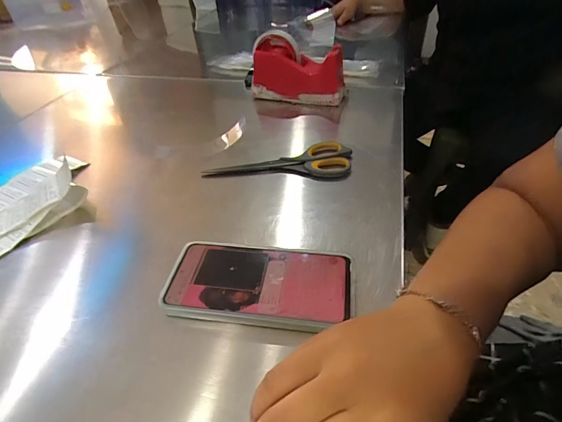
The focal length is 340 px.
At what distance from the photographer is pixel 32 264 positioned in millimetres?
358

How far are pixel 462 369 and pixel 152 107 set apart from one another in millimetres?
857

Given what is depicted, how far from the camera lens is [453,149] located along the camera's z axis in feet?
3.778

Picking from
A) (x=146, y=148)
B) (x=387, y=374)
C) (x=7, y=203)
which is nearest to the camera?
(x=387, y=374)

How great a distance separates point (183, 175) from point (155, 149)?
59.8cm

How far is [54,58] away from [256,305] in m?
1.791

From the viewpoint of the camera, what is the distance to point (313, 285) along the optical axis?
11.83 inches

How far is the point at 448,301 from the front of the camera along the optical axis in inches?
8.22

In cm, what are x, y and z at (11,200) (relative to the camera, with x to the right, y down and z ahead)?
(-33.7, -1.3, 42.4)

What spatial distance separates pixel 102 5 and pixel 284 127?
117.7 cm

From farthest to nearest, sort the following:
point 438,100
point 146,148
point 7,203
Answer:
point 438,100 > point 146,148 > point 7,203

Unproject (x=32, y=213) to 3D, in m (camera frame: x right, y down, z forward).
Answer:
(-0.289, 0.002, 0.394)

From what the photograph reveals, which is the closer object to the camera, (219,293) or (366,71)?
(219,293)

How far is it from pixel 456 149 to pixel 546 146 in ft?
3.035

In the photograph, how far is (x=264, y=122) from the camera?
1.872 ft

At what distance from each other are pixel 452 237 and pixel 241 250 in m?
0.191

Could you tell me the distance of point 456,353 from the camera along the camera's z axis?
0.190 metres

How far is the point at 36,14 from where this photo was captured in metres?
1.253

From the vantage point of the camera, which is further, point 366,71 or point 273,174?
point 366,71

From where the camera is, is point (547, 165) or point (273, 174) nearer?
point (547, 165)

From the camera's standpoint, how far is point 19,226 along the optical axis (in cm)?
38.7

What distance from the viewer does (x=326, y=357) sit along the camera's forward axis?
0.603 feet

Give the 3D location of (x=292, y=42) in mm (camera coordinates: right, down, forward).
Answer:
(21, -299, 602)
